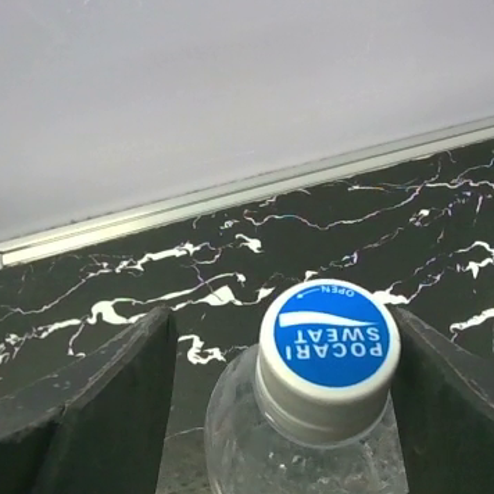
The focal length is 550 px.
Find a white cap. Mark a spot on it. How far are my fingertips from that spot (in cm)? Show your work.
Where the fingertips would meet: at (275, 321), depth ~ 14.9 cm
White cap: at (329, 340), depth ~ 12.1 cm
Forward = object depth - fingertip depth = 12.1 - 14.9 = -2.8 cm
Right of the fingertips ~ 1.2 cm
Down from the fingertips ~ 0.1 cm
Total distance = sqrt(forward**2 + right**2 + down**2) = sqrt((-2.8)**2 + 1.2**2 + 0.1**2) = 3.0 cm
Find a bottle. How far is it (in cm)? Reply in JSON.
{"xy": [301, 441], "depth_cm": 12.9}
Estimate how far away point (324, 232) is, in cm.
39.9
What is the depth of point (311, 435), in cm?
12.5
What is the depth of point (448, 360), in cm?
10.2
